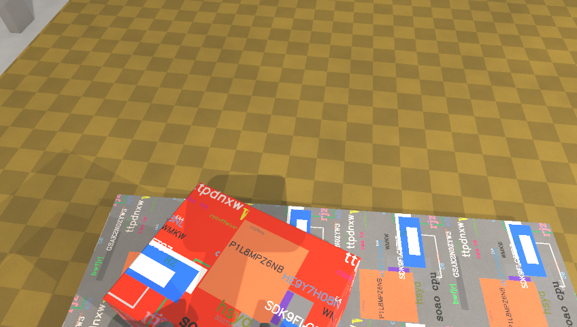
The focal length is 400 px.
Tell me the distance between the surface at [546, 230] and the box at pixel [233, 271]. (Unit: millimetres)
Around 172 millimetres.
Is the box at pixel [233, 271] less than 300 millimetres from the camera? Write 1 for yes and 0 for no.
1
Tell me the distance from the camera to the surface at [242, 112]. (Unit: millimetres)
The camera is 285 millimetres from the surface at [242, 112].
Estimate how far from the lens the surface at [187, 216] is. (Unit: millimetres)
Looks like 155 millimetres.
